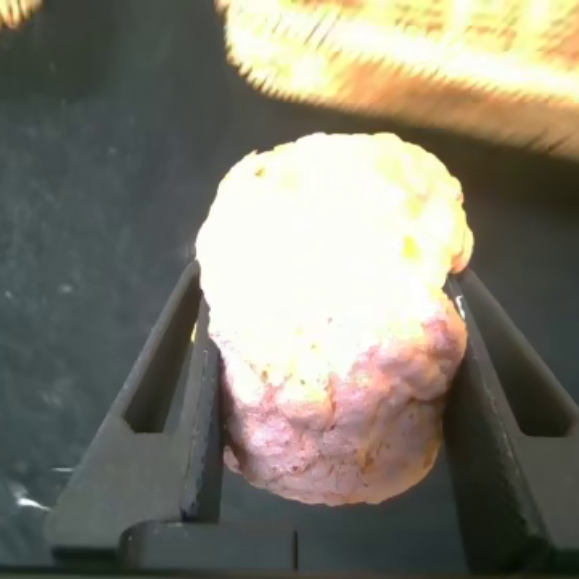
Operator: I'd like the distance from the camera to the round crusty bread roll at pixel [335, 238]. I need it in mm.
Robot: 88 mm
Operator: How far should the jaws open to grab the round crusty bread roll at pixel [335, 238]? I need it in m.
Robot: 0.043 m
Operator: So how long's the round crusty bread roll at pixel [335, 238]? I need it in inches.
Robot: 2.7 in
